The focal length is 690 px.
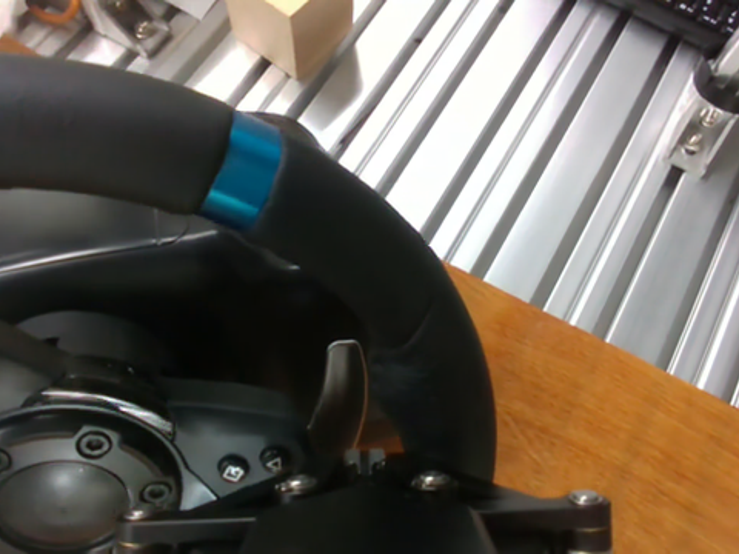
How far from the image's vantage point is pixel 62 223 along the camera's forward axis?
25.7 cm

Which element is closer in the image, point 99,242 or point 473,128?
point 99,242

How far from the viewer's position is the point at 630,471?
0.381 m

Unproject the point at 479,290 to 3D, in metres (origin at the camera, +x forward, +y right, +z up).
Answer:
(0.418, 0.066, -0.008)

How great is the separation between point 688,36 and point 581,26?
0.245 feet

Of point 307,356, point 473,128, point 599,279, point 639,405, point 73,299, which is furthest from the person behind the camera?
point 473,128

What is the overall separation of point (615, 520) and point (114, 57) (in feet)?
1.404

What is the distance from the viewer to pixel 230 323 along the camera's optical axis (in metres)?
0.280

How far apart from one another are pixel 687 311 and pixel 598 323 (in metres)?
0.057

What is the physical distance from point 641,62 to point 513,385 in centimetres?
26.4

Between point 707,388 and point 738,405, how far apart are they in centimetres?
1.9

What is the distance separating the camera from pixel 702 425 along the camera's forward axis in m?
0.393

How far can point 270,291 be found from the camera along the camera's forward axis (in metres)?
0.278

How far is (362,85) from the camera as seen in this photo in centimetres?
48.0

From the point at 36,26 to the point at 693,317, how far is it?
1.563 feet

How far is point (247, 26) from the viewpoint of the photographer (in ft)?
1.535

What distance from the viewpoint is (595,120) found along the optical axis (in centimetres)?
47.6

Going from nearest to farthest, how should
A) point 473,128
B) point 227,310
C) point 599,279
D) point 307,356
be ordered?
point 227,310 → point 307,356 → point 599,279 → point 473,128

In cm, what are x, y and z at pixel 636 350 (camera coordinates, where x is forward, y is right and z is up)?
(41.2, 15.8, -4.3)

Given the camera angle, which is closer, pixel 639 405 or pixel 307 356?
pixel 307 356

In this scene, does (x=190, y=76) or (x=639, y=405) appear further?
(x=190, y=76)

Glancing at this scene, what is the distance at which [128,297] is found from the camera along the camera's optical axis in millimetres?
257

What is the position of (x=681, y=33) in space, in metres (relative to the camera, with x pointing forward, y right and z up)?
(0.494, 0.222, 0.174)
